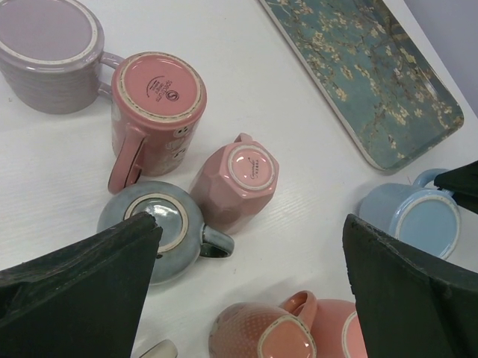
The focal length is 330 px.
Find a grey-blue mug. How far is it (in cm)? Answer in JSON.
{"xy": [192, 240], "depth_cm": 29.0}
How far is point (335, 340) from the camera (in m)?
0.291
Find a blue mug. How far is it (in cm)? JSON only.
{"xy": [411, 212], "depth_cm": 38.3}
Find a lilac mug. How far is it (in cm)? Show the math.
Position in the image: (42, 35)
Endpoints: (4, 77), (97, 19)
Size in pixels = √((97 − 4)² + (77 − 19)²) = 110 px
Physical size ≈ 10.6 cm
Depth = focal length × physical size ÷ size in pixels = 330 × 10.6 ÷ 110 = 31.8 cm
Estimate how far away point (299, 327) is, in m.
0.277
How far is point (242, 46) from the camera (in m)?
0.511
